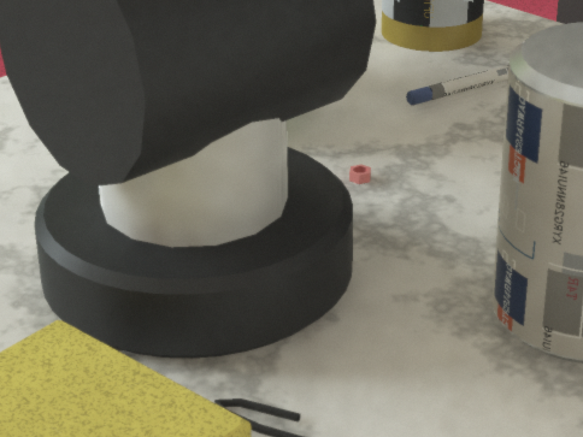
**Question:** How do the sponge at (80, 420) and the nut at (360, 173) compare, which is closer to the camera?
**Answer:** The sponge

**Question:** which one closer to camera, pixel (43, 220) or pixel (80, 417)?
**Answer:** Pixel (80, 417)

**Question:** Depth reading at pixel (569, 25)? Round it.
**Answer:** 0.49 meters

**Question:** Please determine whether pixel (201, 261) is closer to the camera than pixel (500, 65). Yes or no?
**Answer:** Yes

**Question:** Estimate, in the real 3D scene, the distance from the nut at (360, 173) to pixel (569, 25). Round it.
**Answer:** 0.15 meters

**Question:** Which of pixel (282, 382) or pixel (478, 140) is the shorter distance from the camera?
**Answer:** Pixel (282, 382)

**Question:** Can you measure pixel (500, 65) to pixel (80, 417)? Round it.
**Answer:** 0.39 meters

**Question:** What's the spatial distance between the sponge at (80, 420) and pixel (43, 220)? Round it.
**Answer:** 0.12 meters

